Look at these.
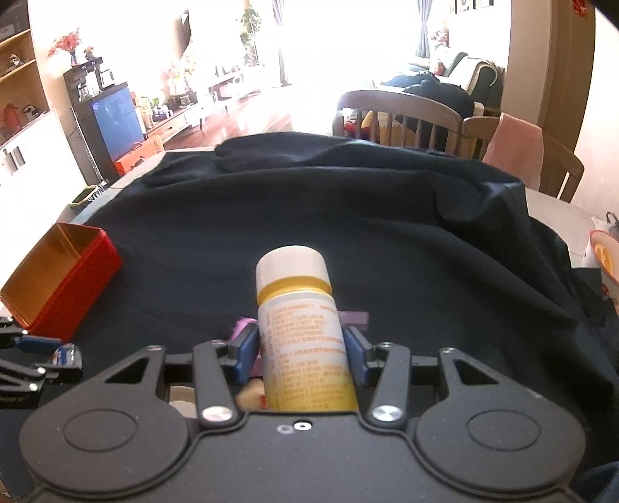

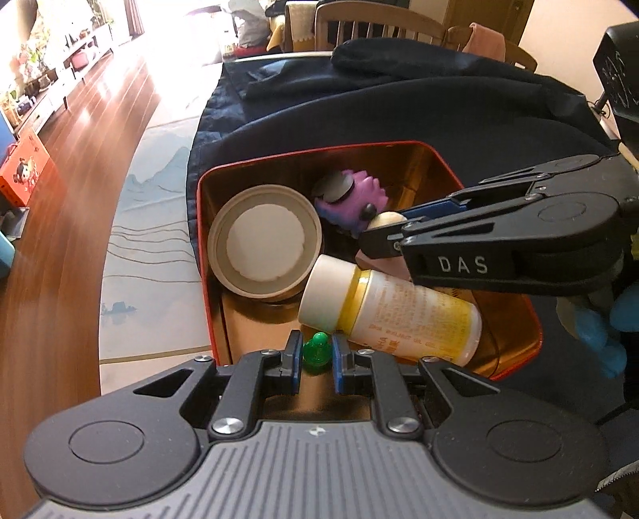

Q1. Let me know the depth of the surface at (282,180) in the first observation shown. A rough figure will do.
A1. Close to 15 inches.

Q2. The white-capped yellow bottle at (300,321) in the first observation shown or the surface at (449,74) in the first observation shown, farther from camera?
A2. Farther: the surface at (449,74) in the first observation shown

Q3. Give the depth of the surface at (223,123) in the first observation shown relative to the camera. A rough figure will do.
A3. It's about 120 inches away.

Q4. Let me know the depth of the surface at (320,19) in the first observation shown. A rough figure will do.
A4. Estimated at 124 inches.

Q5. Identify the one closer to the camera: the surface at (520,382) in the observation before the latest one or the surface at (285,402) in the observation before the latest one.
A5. The surface at (285,402) in the observation before the latest one is closer.

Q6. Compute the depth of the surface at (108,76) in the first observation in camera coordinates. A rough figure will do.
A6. It's 62 inches away.

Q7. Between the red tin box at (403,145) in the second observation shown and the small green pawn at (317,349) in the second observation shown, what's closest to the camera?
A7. The small green pawn is nearer the lens.

